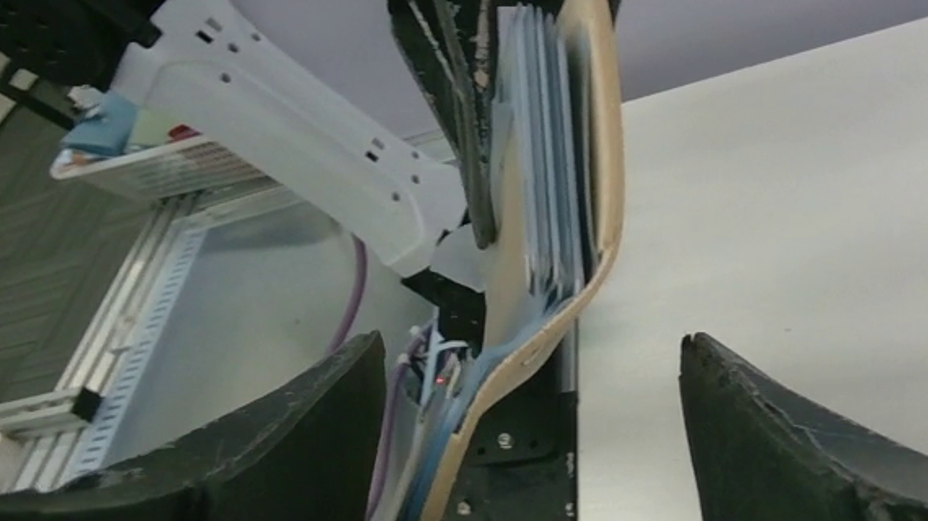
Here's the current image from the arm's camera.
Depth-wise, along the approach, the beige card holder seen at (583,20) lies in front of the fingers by 1.8 inches.
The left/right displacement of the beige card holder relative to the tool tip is 0.4 inches to the right.
